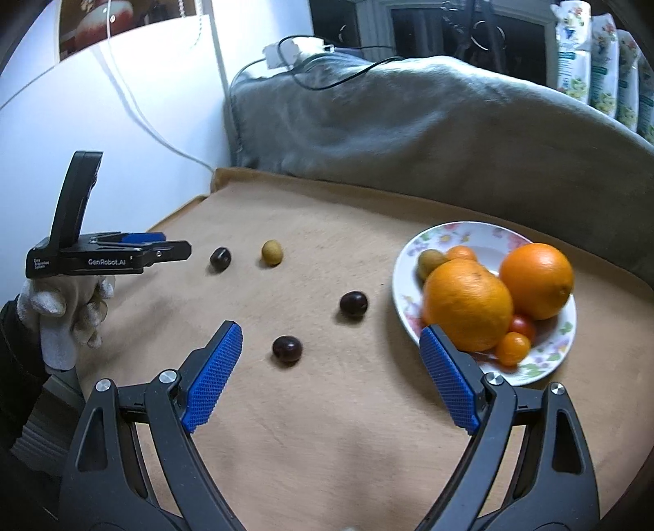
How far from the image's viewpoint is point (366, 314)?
213mm

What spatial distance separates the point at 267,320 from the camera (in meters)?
0.222

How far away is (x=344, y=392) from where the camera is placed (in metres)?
0.163

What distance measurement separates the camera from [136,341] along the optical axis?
21.0cm

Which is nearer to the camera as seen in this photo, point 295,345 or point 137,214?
point 295,345

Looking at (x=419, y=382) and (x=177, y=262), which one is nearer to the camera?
(x=419, y=382)

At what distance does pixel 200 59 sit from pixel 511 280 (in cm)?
57.2

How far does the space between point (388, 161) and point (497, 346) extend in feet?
0.770

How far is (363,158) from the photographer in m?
0.301

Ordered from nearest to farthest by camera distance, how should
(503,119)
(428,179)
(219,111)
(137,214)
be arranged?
(503,119) → (428,179) → (137,214) → (219,111)

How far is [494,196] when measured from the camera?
0.240 metres

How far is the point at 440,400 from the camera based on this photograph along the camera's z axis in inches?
5.70

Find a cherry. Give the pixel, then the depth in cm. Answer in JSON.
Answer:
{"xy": [287, 349], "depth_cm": 18.0}

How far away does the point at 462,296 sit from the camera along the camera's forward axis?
0.138 metres

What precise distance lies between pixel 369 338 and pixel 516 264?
0.445 ft

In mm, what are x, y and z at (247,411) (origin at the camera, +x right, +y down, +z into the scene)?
(-60, 114, 156)

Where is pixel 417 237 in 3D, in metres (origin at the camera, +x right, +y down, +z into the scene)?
(0.087, -0.020, 0.235)

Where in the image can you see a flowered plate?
(548, 360)

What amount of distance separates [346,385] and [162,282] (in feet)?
0.873
